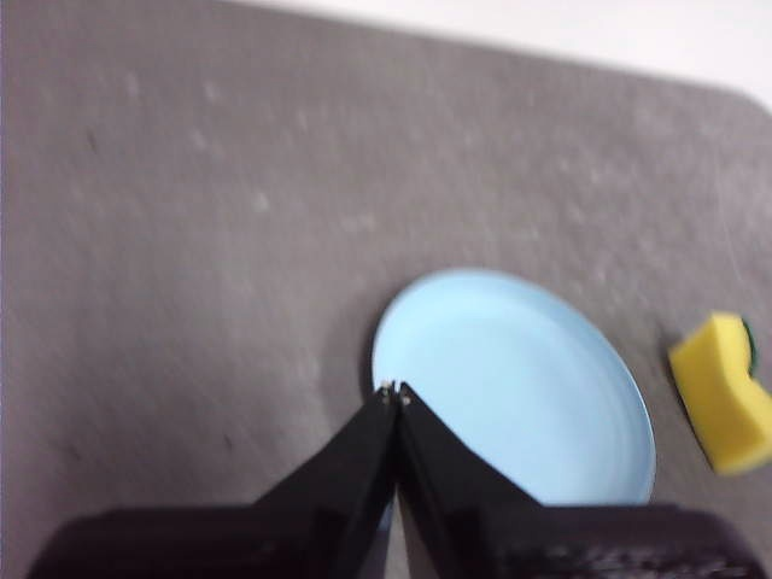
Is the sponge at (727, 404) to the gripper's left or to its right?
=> Right
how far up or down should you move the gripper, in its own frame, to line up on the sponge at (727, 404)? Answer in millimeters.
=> Down 153 mm
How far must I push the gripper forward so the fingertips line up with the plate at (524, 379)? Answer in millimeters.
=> 241 mm
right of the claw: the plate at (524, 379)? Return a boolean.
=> True
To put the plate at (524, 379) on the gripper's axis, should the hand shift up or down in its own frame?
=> Down
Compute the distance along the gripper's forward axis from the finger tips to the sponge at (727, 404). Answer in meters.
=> 0.24 m
